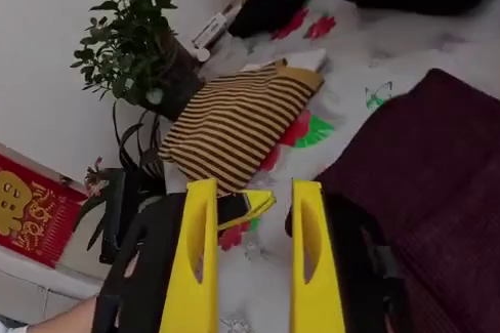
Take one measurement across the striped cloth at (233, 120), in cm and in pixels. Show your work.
Physical size ≈ 27.3 cm
Edges: (190, 179), (279, 61)
Size in the image = √((279 − 190)² + (179 − 61)²) = 148 px
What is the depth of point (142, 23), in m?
0.633
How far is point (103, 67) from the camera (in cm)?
66.0
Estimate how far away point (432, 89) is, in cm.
26.5
